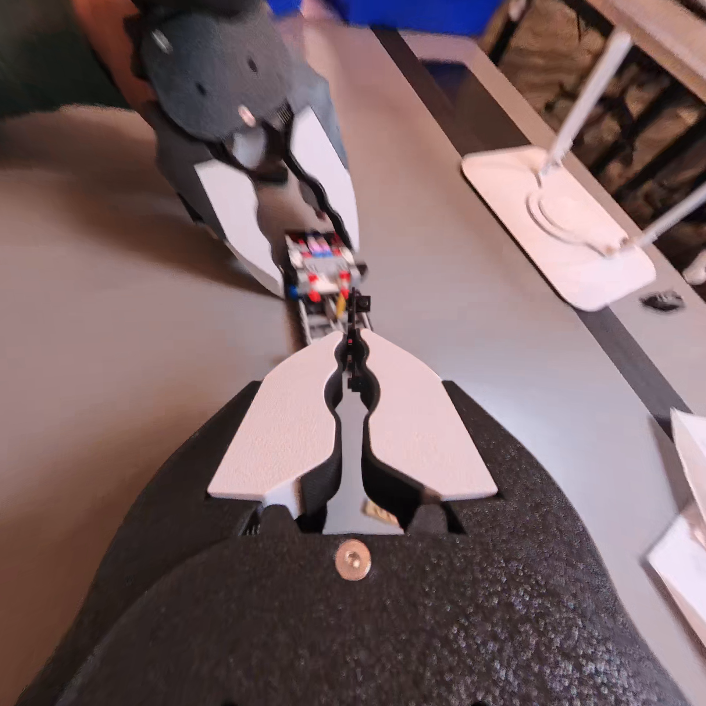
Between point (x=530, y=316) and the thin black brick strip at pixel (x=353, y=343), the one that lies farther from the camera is point (x=530, y=316).
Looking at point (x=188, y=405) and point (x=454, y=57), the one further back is point (x=454, y=57).
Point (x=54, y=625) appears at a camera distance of 13.6 centimetres.
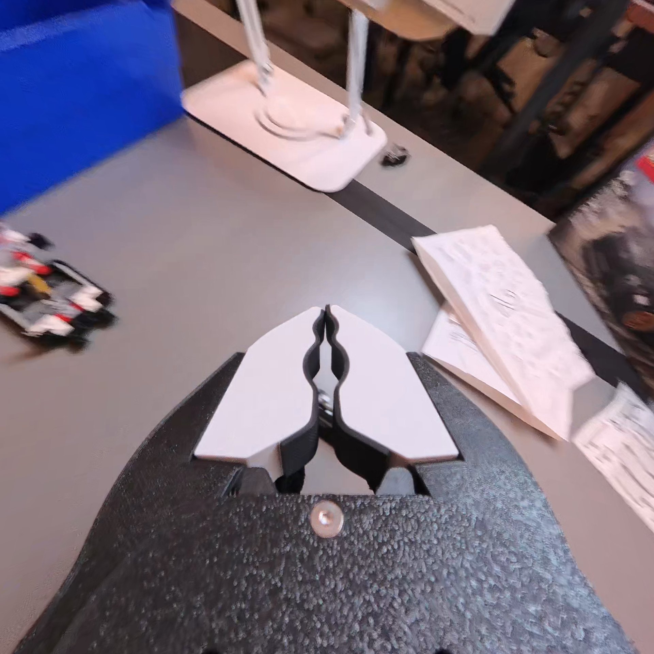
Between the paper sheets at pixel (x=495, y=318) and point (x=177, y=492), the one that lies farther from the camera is the paper sheets at pixel (x=495, y=318).
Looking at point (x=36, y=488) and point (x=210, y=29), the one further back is point (x=210, y=29).
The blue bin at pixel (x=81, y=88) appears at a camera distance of 22.6 centimetres.
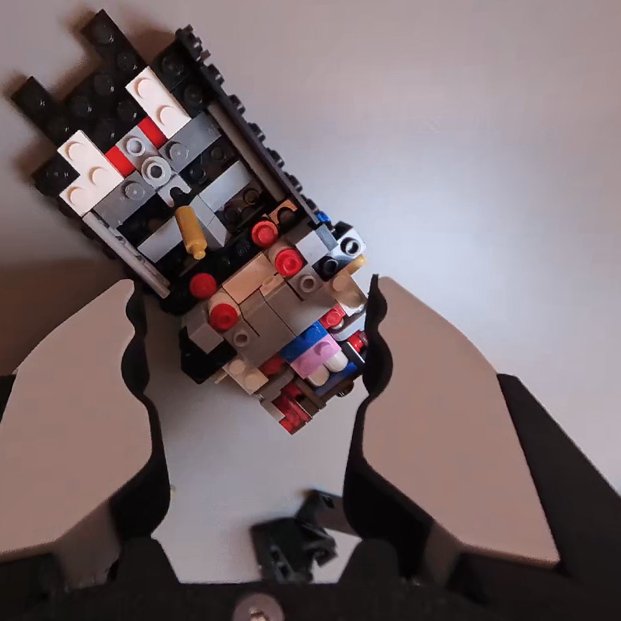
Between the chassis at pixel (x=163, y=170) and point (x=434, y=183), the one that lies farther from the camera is point (x=434, y=183).
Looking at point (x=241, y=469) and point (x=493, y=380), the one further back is point (x=241, y=469).
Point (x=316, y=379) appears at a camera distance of 14.6 centimetres.
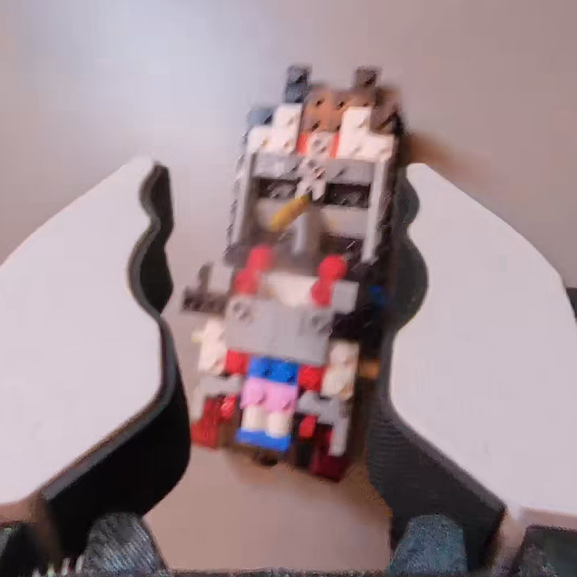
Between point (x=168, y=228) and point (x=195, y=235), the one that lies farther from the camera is point (x=195, y=235).
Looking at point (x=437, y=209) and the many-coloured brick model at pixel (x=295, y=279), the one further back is the many-coloured brick model at pixel (x=295, y=279).
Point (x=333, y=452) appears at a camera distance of 18.0 centimetres.
